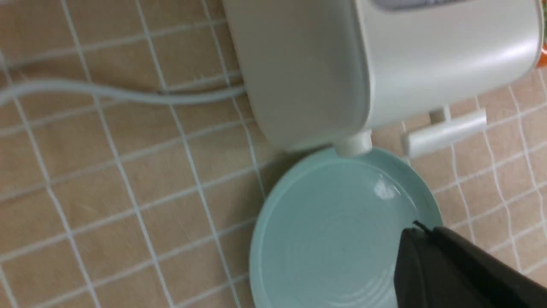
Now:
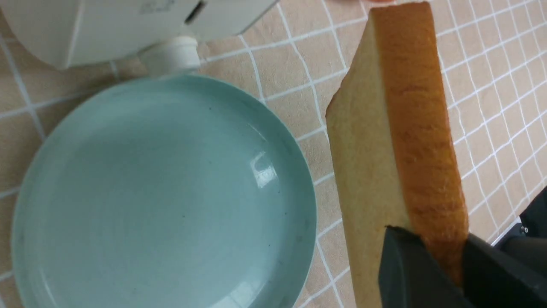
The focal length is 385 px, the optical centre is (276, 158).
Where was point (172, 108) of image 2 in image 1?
[343, 167]
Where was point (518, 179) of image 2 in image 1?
out of view
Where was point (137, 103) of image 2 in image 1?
[321, 164]
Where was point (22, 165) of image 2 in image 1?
[249, 206]
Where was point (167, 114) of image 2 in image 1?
[339, 171]
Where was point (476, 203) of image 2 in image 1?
out of view
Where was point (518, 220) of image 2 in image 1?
out of view
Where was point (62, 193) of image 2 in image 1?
[271, 228]
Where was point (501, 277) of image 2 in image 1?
on the gripper
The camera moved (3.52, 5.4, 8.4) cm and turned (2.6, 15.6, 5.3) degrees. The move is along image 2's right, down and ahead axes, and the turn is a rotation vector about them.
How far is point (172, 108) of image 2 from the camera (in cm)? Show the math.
Same point in image 1: (343, 167)
Lens distortion: small
With the camera's turn undone = (343, 167) rotated by (-2.6, -15.6, -5.3) degrees = (239, 183)
Disparity in y = 183 - 108 = 75 px
Pixels from centre = 183 - 158 = 25 px
Depth = (focal length * move down - pixels from centre * move ahead) / disparity = (385 * 5.4 - 25 * 8.4) / 75 = (2079 - 210) / 75 = 1869 / 75 = 24.9 cm
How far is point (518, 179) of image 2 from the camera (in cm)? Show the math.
Same point in image 1: out of view, so can't triangulate
Estimated depth ~ 55.4 cm
